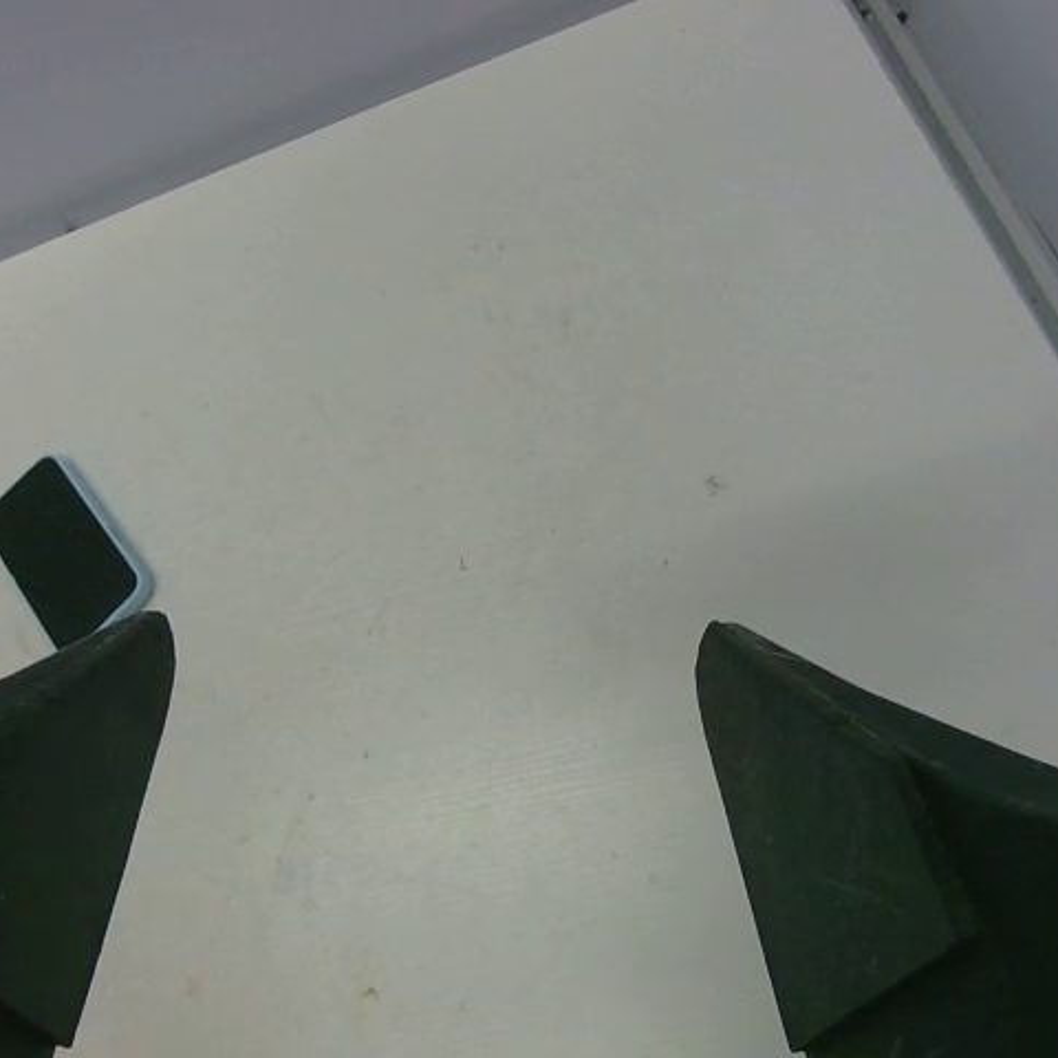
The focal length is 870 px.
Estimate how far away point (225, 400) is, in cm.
58.9
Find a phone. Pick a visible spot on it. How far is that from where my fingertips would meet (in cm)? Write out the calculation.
Where the fingertips would meet: pixel (434, 635), depth ≈ 14.9 cm
Phone: pixel (82, 578), depth ≈ 55.7 cm
Ahead = object depth - fingertip depth = 55.7 - 14.9 = 40.8 cm
Right of the fingertips ≈ -23.5 cm
Down from the fingertips ≈ 1.5 cm
Distance = sqrt(ahead^2 + right^2 + down^2) = sqrt(40.8^2 + (-23.5)^2 + 1.5^2) = 47.1 cm
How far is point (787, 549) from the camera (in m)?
0.441
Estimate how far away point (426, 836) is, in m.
0.443
